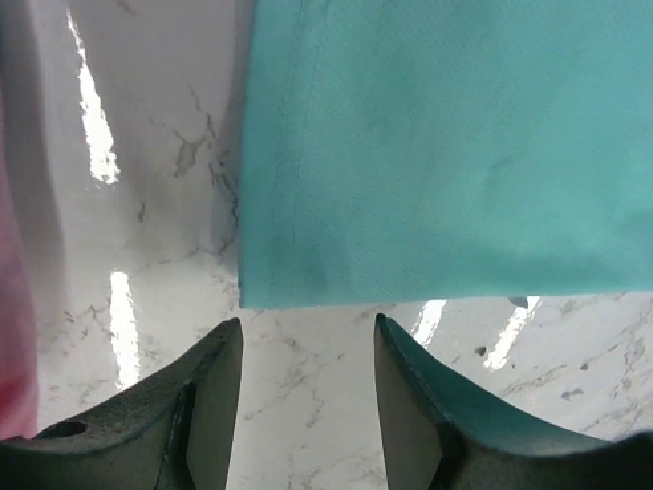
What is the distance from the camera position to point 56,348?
6.64 inches

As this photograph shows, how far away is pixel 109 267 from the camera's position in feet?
0.505

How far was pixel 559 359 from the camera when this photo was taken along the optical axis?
0.827 ft

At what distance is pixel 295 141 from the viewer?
0.143 metres

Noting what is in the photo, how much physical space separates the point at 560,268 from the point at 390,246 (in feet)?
0.261

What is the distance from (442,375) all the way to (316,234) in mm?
73

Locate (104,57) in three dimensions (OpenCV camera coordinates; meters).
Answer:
(-0.051, -0.043, 0.118)

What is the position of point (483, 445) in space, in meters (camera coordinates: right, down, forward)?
(0.019, 0.024, 0.062)

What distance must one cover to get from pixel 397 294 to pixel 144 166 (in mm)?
95

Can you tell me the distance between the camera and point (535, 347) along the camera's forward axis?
24.1cm

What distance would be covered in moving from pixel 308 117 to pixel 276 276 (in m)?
0.052

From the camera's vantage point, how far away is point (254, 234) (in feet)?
0.511

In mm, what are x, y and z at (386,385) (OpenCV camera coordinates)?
(14, 33, 121)

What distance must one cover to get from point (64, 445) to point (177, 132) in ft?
0.294

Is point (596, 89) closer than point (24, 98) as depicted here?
No

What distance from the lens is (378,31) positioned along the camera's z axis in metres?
0.130

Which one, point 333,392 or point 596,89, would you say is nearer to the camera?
point 596,89

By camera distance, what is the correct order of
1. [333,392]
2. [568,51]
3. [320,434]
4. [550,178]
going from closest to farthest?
[568,51], [550,178], [333,392], [320,434]

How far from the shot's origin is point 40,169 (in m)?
0.130

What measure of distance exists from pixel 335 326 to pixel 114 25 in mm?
124

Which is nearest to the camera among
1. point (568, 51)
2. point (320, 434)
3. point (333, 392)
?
point (568, 51)

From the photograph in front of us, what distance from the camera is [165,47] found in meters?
0.120

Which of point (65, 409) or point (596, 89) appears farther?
point (65, 409)
